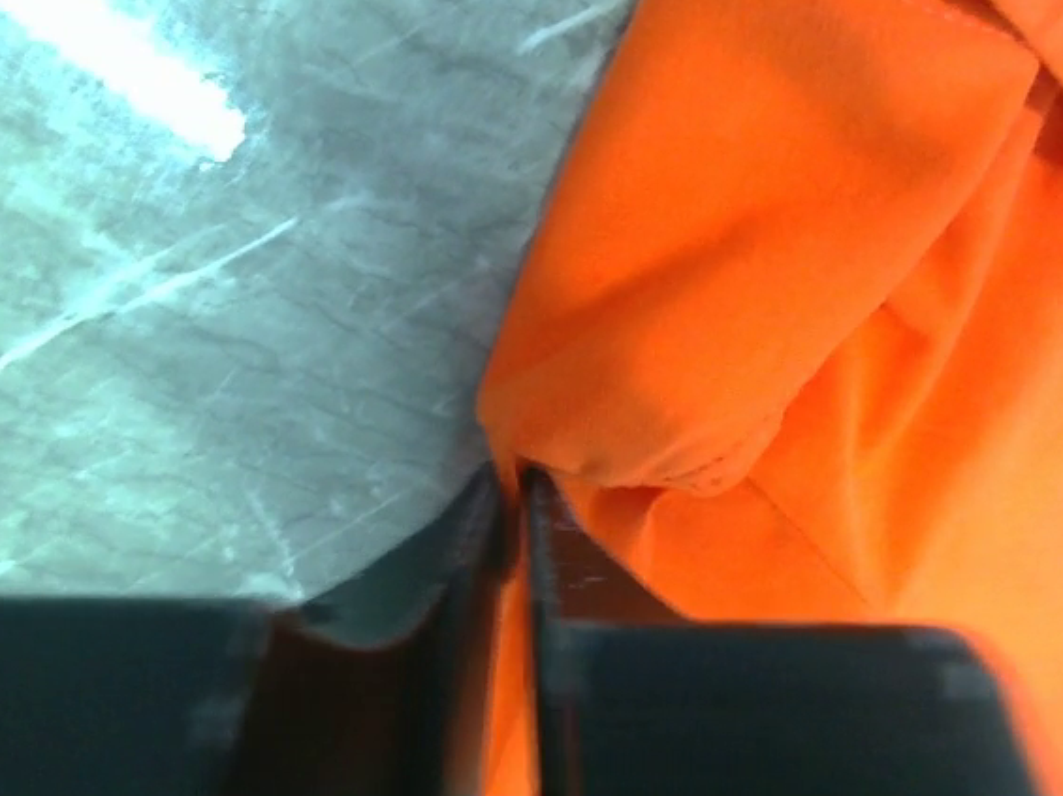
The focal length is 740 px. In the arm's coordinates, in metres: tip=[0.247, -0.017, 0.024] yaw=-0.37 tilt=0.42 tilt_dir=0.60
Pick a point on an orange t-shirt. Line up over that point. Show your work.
Orange t-shirt: pixel (819, 360)
Where the gripper would land: (504, 454)
Gap right in the image ≈ 0.064 m
Gap up in the image ≈ 0.020 m
Image right, in the arm's axes = (cos(yaw), sin(yaw)) = (cos(-0.37), sin(-0.37)) = (0.932, -0.362)
Image up, in the arm's axes = (-sin(yaw), cos(yaw)) = (0.362, 0.932)
Move = gap right · image right + gap up · image up = 0.064 · (0.932, -0.362) + 0.020 · (0.362, 0.932) = (0.067, -0.005) m
New position = tip + move = (0.247, -0.017) + (0.067, -0.005) = (0.314, -0.022) m
Length of the move = √(0.067² + (-0.005)²) = 0.067 m
Lined up before the move (within 0.02 m)? 0.067 ≥ 0.02, so no
